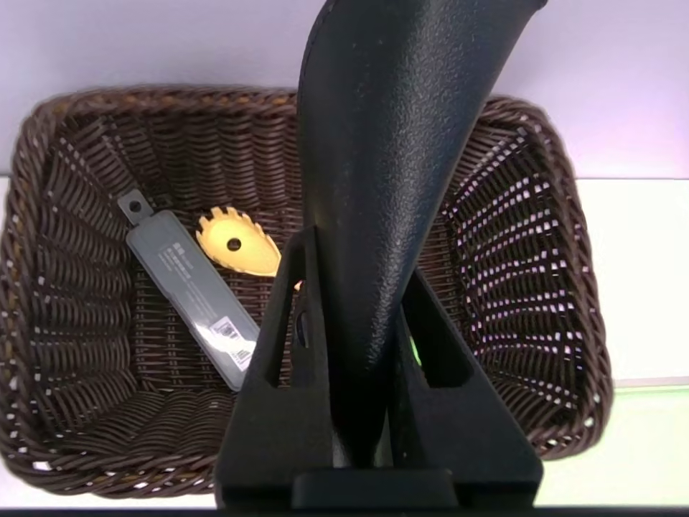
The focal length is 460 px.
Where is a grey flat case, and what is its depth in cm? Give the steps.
Position in the image: (184, 288)
Opposite edges: (178, 313), (224, 281)
Apparent span = sqrt((224 - 178)^2 + (313 - 281)^2) = 56 px
Actual span ≈ 3.5 cm
Depth = focal length * actual span / apparent span = 460 * 3.5 / 56 = 28.8 cm
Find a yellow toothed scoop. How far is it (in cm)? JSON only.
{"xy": [236, 242], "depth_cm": 32.0}
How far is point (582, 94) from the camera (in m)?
0.28
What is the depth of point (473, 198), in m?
0.32
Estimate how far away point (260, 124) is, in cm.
26.1
